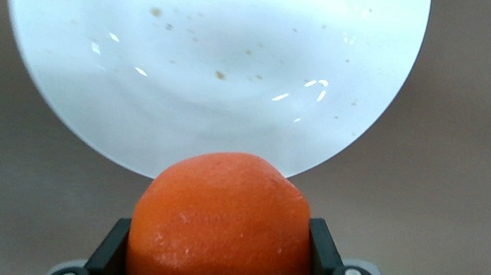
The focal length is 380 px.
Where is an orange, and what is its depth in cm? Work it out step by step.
Position in the image: (217, 239)
Endpoints: (128, 237), (309, 237)
Apparent size = 309 − 128 = 181 px
Real size ≈ 6.5 cm
Depth = focal length × real size / apparent size = 380 × 6.5 / 181 = 13.6 cm
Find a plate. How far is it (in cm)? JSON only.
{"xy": [221, 8], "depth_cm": 22.8}
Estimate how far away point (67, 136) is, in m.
0.265
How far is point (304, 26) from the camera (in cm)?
23.8
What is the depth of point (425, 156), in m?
0.310
